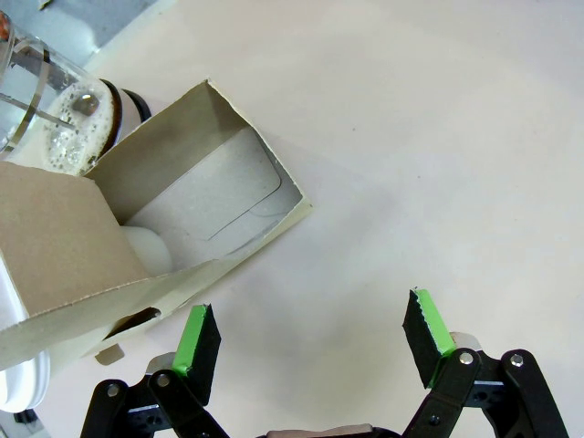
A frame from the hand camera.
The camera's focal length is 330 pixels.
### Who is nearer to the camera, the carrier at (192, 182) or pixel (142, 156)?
Pixel (142, 156)

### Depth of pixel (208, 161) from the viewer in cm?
25.4 centimeters

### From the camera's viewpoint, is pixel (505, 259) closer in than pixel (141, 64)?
Yes

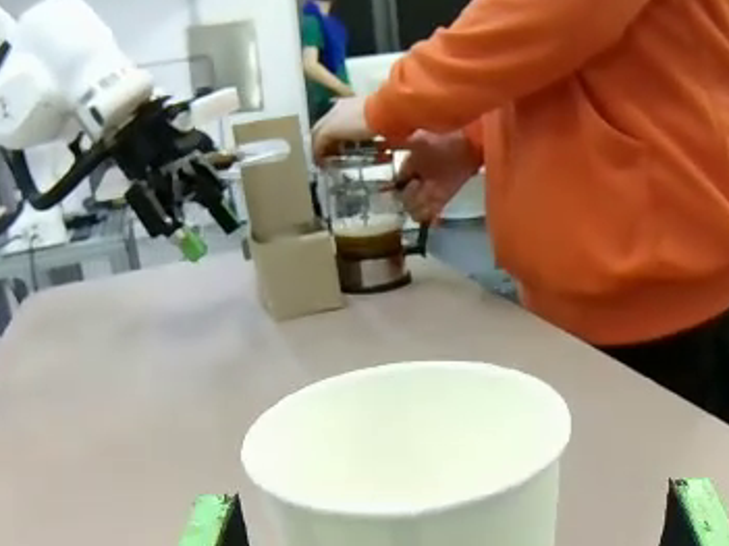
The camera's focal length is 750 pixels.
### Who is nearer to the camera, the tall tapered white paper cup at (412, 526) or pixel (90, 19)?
The tall tapered white paper cup at (412, 526)

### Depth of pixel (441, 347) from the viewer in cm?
71.1 centimeters

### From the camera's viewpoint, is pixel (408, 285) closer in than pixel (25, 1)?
Yes

